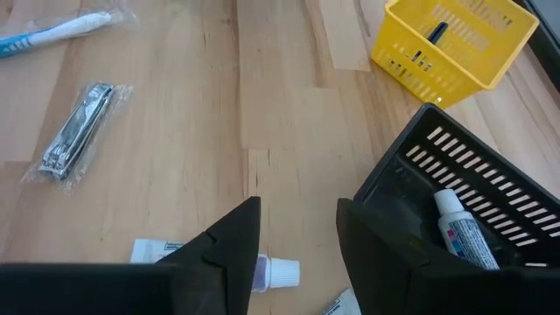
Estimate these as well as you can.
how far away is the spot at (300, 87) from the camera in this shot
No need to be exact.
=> about 10 inches
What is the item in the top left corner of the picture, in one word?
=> Toothbrush
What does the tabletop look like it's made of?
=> Light-coloured wood
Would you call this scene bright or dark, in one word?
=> Bright
